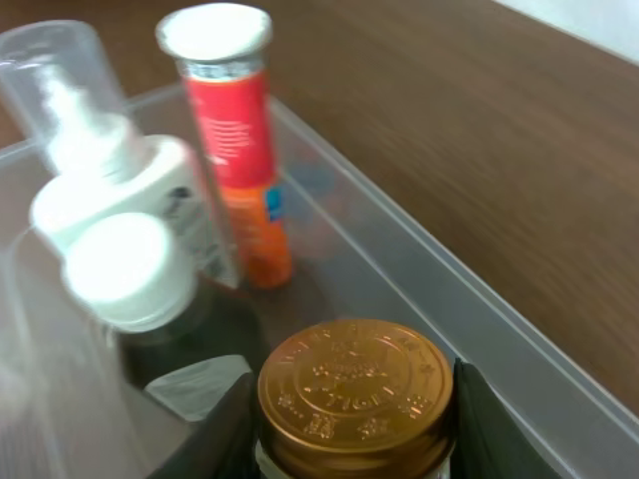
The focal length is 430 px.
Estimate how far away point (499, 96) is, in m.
0.357
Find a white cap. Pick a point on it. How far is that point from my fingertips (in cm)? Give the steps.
Where the fingertips would meet: at (329, 396), depth ~ 9.5 cm
White cap: at (128, 272), depth ~ 11.7 cm
Forward = object depth - fingertip depth = 11.7 - 9.5 = 2.2 cm
Right of the fingertips ~ -5.5 cm
Down from the fingertips ~ -2.5 cm
Straight-line distance = sqrt(forward**2 + right**2 + down**2) = sqrt(2.2**2 + (-5.5)**2 + (-2.5)**2) = 6.4 cm
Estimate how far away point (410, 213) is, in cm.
27.7
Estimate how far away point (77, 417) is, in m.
0.202
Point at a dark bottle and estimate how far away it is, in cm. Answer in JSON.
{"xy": [188, 326], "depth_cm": 13.7}
